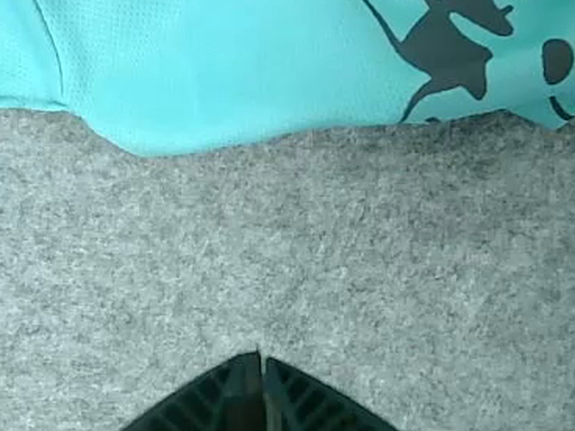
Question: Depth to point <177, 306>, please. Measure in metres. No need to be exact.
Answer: 0.22 m

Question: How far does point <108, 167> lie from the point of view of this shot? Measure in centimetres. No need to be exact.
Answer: 21 cm

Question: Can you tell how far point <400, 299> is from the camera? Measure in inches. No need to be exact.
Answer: 9 in

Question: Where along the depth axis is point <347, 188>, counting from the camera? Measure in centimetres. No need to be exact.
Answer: 21 cm

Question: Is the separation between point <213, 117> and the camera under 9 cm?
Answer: no

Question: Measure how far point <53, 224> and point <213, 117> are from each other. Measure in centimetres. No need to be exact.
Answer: 7 cm

